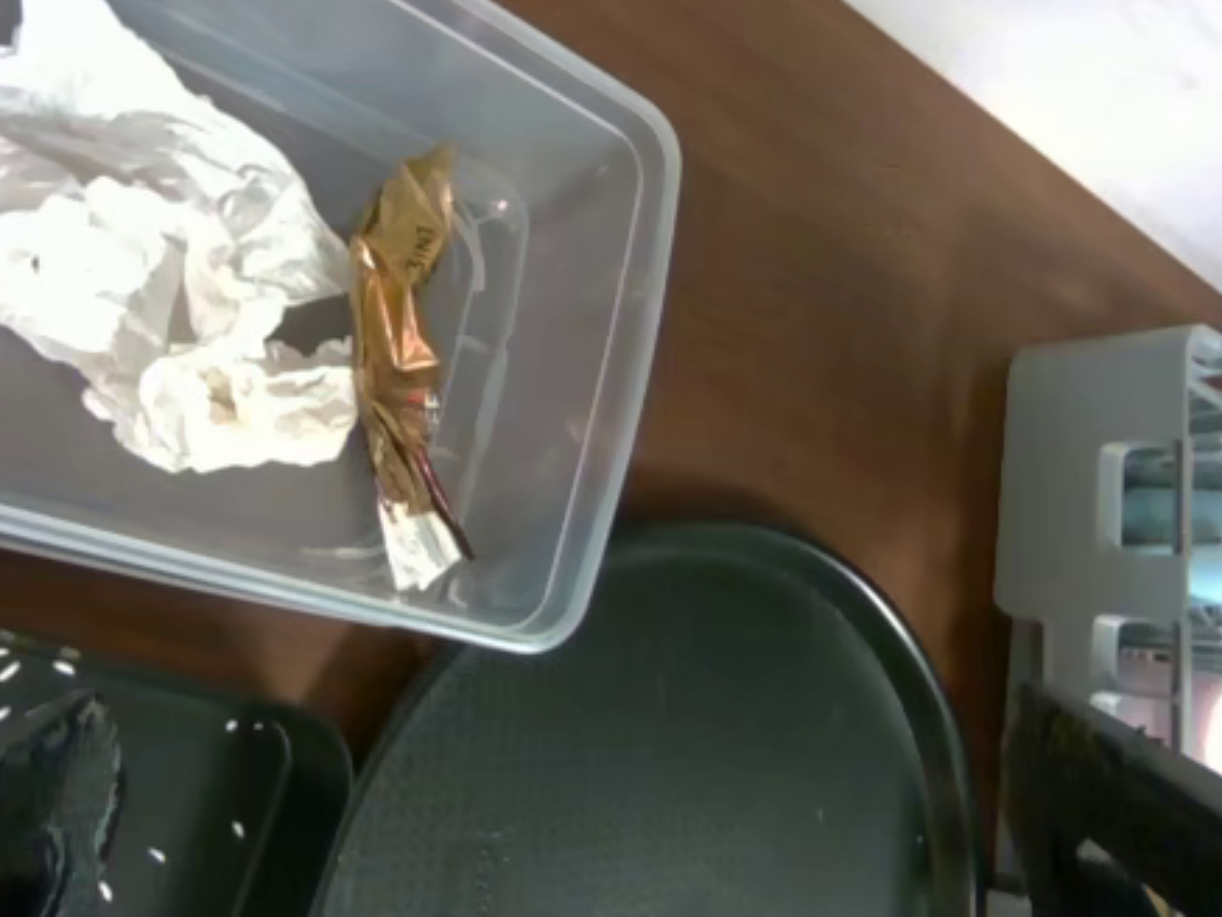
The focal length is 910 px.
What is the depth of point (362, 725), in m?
0.339
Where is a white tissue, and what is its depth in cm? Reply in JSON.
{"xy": [76, 199], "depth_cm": 26.3}
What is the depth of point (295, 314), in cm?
33.5
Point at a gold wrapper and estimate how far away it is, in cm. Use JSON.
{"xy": [406, 227], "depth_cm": 32.9}
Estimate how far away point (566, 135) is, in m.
0.327
